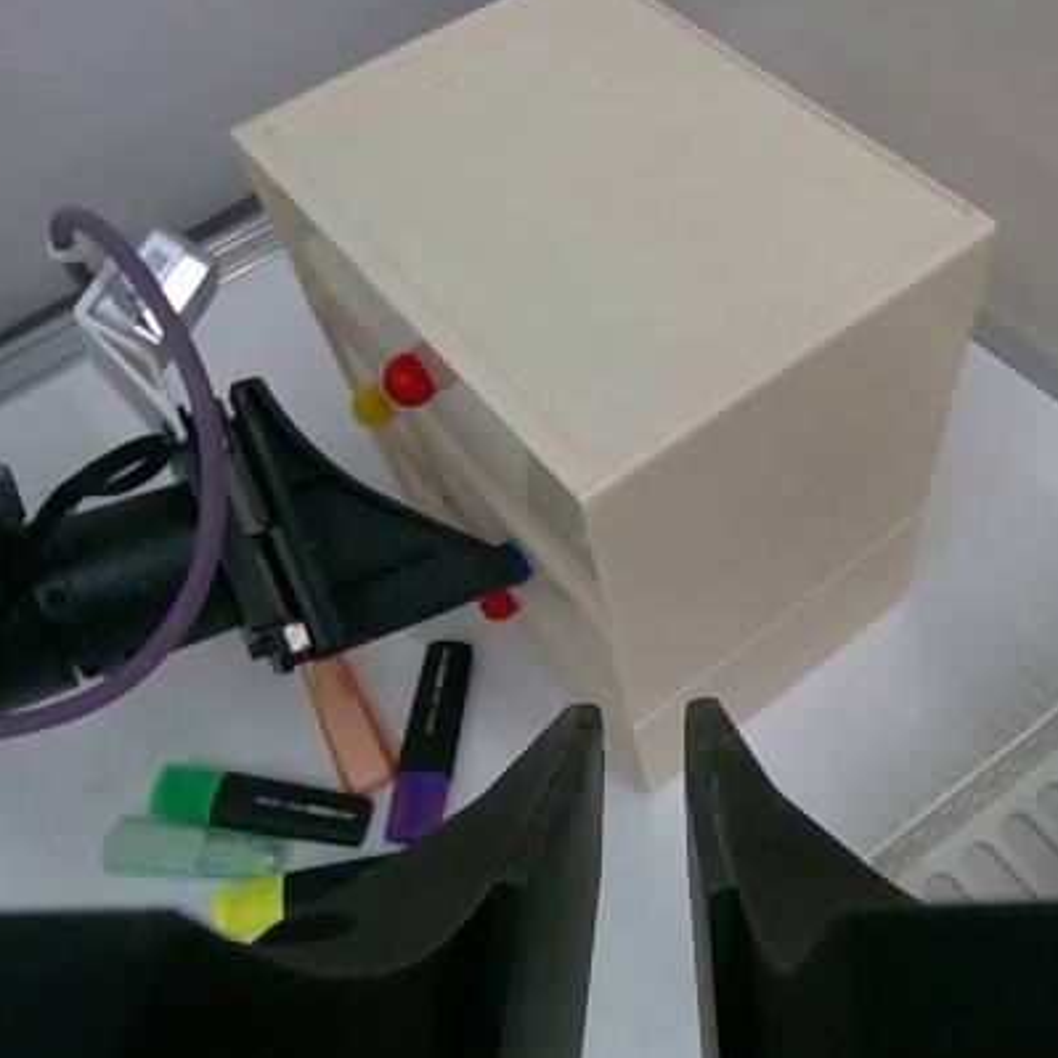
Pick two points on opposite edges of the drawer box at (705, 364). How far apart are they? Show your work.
Real size ≈ 31.6 cm
Opposite edges: (444, 29), (890, 600)
Apparent size = √((890 − 444)² + (600 − 29)²) = 725 px
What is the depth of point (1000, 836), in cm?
47.2
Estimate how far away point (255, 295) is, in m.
0.687
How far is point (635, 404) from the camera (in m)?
0.306
